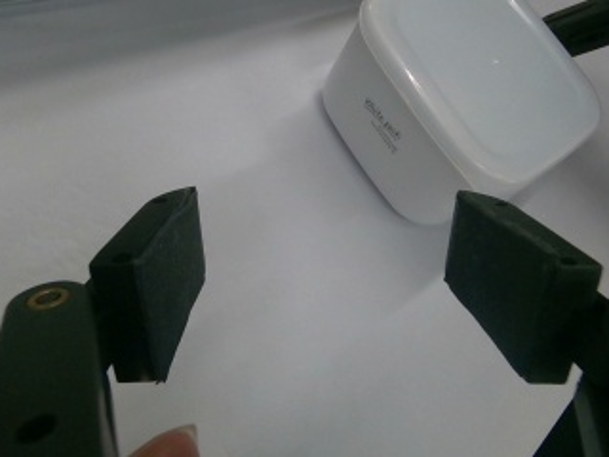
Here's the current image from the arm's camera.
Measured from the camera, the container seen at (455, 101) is 17.8 cm away.
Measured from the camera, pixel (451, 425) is 19.1 cm away.
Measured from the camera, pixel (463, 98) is 18.0 cm away.
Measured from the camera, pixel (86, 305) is 6.8 cm away.
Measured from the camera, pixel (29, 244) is 15.3 cm away.
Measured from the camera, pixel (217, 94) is 21.2 cm away.
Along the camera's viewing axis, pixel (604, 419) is 6.4 cm out.
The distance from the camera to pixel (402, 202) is 21.5 cm.
